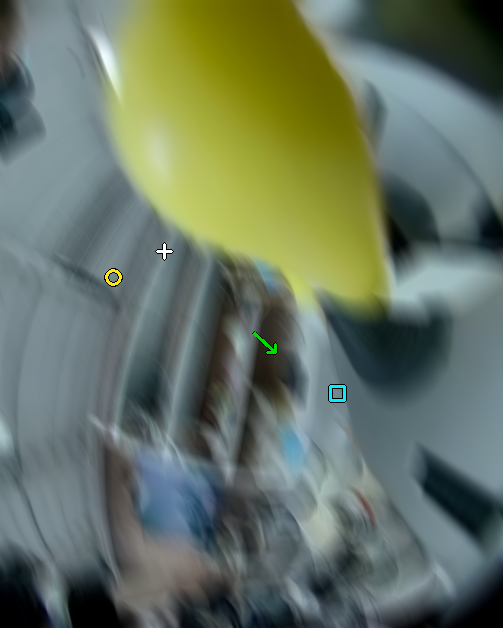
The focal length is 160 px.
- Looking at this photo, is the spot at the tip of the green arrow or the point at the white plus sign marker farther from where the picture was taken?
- The spot at the tip of the green arrow is further.
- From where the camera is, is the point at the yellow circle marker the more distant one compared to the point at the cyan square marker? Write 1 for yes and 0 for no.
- 1
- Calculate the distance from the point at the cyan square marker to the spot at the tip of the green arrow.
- I'd say 0.71 m.
